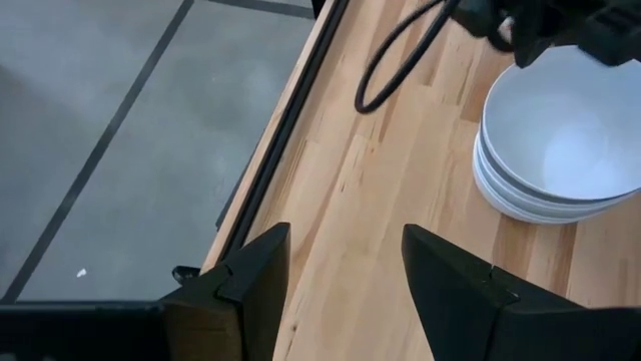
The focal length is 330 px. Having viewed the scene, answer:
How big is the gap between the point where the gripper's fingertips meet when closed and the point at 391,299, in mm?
338

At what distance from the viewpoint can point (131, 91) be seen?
1827 mm

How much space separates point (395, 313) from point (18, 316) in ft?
1.376

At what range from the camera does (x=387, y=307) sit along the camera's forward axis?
0.410 metres

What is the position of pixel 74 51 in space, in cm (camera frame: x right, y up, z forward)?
(-155.7, 82.7, 201.2)

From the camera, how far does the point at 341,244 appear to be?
447 mm

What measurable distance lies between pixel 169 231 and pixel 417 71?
1.372 meters

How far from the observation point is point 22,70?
2024 mm

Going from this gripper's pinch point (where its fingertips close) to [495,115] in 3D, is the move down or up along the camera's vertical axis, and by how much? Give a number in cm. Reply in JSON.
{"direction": "up", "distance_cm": 9.0}

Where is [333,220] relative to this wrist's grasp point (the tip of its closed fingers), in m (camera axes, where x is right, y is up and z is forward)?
(0.004, -0.033, 0.351)

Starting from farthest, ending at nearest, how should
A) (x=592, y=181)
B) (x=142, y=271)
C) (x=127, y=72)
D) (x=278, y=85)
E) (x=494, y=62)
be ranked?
(x=127, y=72)
(x=278, y=85)
(x=142, y=271)
(x=494, y=62)
(x=592, y=181)

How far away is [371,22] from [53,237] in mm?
1843

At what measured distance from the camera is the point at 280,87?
1659 mm

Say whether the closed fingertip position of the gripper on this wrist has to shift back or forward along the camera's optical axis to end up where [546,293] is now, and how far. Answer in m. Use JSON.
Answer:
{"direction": "back", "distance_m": 0.046}

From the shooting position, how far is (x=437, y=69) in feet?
1.691

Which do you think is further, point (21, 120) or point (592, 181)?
point (21, 120)

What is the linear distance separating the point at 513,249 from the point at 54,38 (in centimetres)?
278.6

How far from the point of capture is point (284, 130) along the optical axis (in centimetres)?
51.4

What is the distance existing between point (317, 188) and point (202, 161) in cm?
126.5

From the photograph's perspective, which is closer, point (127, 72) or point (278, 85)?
point (278, 85)

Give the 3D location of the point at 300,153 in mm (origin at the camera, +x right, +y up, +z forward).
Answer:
(-34, 46, 504)

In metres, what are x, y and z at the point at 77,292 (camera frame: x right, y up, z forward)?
(-1.134, -0.503, 1.484)

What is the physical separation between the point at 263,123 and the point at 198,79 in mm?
503

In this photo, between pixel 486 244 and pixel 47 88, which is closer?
pixel 486 244

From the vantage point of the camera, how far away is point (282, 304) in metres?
0.094

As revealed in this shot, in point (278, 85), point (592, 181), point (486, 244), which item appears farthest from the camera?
point (278, 85)

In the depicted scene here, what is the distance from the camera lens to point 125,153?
1.692 metres
